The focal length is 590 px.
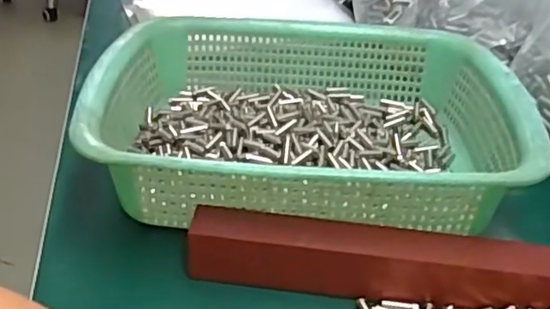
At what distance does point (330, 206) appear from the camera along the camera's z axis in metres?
0.363

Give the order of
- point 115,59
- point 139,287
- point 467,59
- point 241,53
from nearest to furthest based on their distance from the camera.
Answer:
point 139,287 → point 115,59 → point 467,59 → point 241,53

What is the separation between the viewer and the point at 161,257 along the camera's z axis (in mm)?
390

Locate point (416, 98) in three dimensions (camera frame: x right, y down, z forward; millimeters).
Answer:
(127, -51, 529)

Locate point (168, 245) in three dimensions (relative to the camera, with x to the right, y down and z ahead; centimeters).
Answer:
(-6.9, 5.9, 39.2)

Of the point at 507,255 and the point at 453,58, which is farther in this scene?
the point at 453,58

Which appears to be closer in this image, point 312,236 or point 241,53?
point 312,236

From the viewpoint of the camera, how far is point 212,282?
374 mm

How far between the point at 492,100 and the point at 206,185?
0.226m

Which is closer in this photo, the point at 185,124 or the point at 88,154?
the point at 88,154

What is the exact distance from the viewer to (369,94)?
21.08 inches

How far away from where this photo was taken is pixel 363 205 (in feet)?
1.194

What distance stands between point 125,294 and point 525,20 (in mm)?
420

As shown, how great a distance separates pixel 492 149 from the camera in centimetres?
41.8

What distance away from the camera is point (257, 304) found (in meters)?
0.368

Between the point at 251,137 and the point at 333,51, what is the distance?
0.135 m

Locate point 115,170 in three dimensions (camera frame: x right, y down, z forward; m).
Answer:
(-0.095, 0.009, 0.357)

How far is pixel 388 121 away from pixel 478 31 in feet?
0.391

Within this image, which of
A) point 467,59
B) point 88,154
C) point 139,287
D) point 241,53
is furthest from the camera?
point 241,53

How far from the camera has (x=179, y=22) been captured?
1.653 feet

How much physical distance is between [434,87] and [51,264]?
13.37 inches

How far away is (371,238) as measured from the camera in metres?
0.353

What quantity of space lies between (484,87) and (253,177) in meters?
0.220
